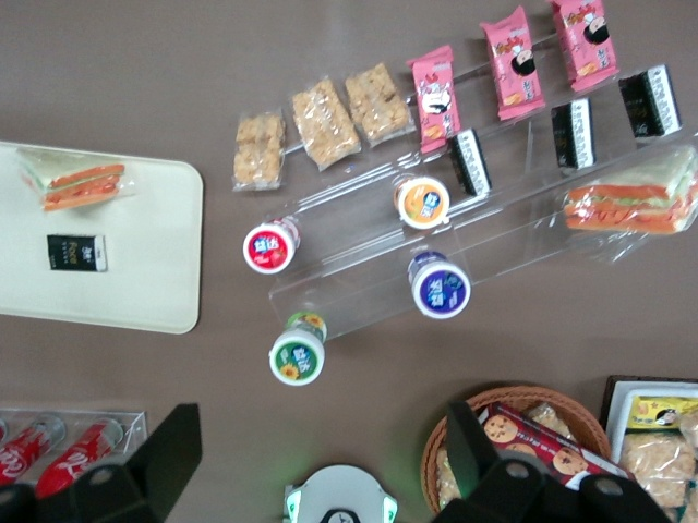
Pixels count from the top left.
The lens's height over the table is 0.63 meters.
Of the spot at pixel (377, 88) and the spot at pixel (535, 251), the spot at pixel (377, 88) is higher.
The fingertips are 0.49 meters off the table.
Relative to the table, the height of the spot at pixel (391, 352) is 0.00 meters.
